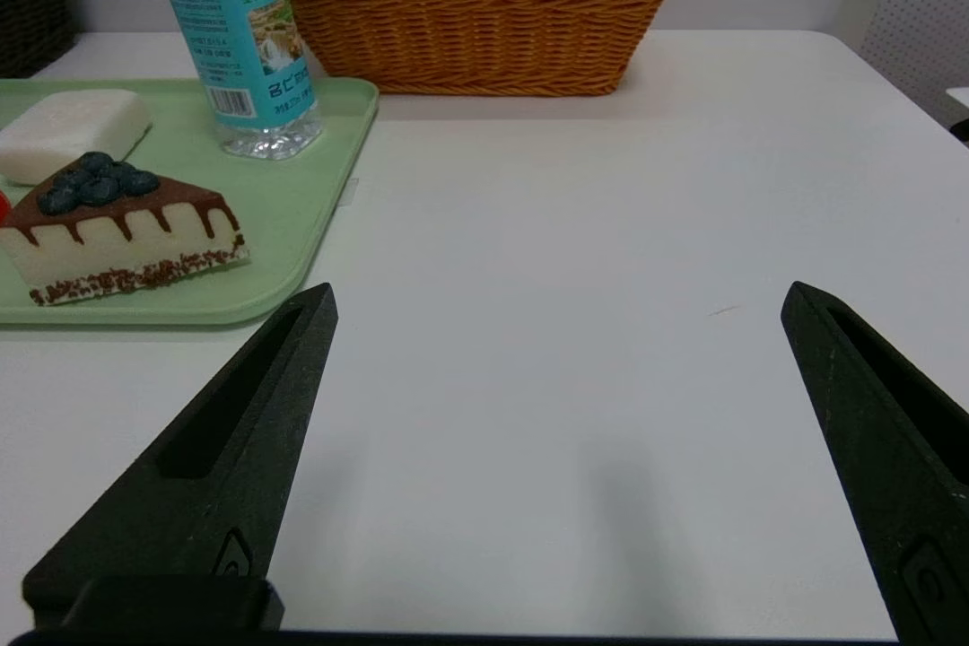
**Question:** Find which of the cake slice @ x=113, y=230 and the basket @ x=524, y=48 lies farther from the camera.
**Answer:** basket

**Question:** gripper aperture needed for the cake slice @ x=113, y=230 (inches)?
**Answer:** 3.5

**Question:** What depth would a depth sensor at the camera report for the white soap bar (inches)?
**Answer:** 13.9

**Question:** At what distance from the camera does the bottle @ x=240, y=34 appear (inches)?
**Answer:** 12.4

